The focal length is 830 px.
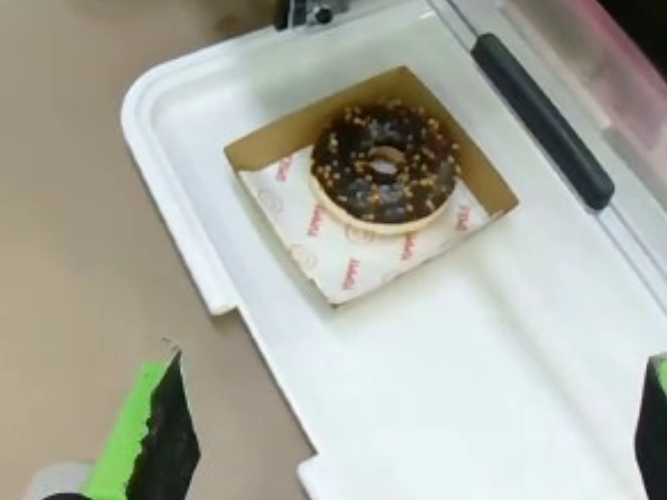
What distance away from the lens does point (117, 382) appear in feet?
1.553

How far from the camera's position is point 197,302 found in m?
0.500

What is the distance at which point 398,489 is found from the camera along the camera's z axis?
45.0cm

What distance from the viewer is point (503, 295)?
1.673 feet

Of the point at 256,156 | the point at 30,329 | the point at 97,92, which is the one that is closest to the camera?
the point at 30,329

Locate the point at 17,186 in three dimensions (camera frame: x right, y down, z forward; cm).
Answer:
(-21.2, -3.9, 52.6)

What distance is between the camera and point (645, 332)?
50.5cm

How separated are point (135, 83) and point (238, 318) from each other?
0.173 metres

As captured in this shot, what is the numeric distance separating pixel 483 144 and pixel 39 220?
0.985 feet

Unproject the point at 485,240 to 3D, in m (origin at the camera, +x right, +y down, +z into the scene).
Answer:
(0.097, -0.005, 0.526)

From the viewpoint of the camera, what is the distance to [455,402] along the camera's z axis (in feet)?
1.557

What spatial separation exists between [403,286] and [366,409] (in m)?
0.083

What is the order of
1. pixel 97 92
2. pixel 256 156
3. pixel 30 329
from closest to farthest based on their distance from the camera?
pixel 30 329
pixel 256 156
pixel 97 92

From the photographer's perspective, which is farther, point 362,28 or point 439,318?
point 362,28

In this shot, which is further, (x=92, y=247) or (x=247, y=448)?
(x=92, y=247)

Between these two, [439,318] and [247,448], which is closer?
[247,448]

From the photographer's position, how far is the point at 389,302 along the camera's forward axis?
50.2cm

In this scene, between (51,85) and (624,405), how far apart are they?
0.442 metres

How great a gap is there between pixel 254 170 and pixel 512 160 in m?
0.175

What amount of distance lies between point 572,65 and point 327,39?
7.04 inches

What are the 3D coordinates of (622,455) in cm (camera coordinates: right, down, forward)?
(16.9, 12.6, 46.5)

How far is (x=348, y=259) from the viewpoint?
509 mm

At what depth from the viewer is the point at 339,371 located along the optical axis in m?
0.479
